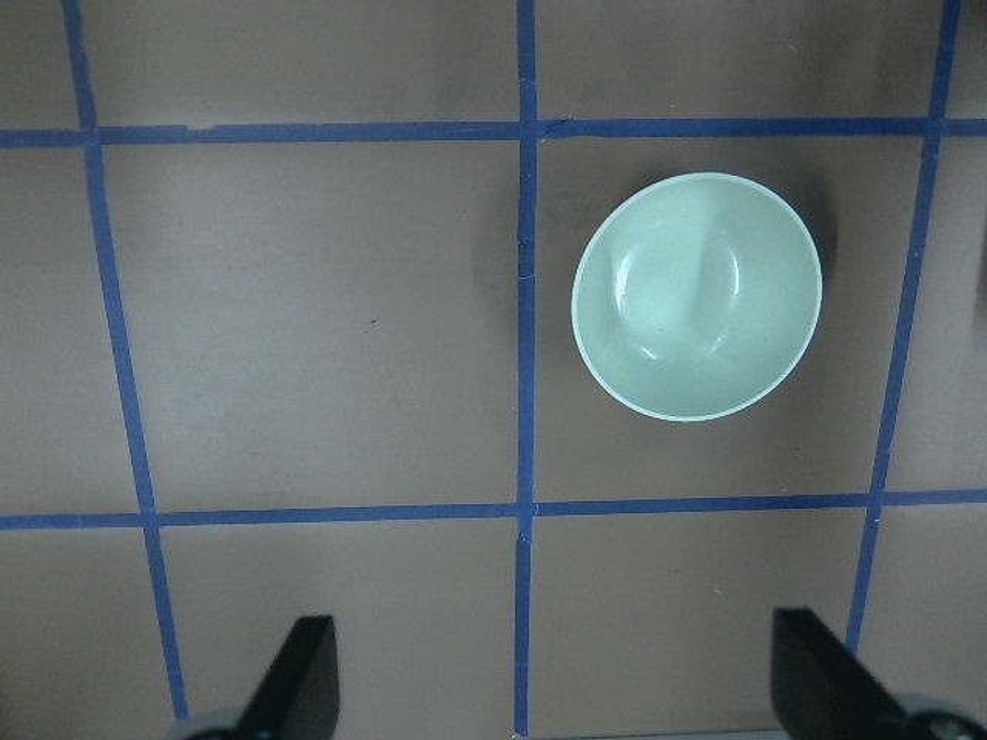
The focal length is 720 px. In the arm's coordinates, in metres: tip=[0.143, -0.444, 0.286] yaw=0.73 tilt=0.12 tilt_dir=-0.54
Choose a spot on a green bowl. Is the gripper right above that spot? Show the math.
Green bowl: pixel (697, 292)
Where the gripper would land: (499, 357)
Error right in the image ≈ 0.121 m
Error up in the image ≈ 0.039 m
Image right, in the arm's axes = (cos(yaw), sin(yaw)) = (cos(0.73), sin(0.73)) = (0.745, 0.667)
Image up, in the arm's axes = (-sin(yaw), cos(yaw)) = (-0.667, 0.745)
Move = error right * image right + error up * image up = 0.121 * (0.745, 0.667) + 0.039 * (-0.667, 0.745) = (0.064, 0.110) m
New position = tip + move = (0.143, -0.444) + (0.064, 0.110) = (0.207, -0.334) m
Length of the move = sqrt(0.064^2 + 0.110^2) = 0.127 m
Lined up (within 0.02 m)? 0.127 >= 0.02, so no
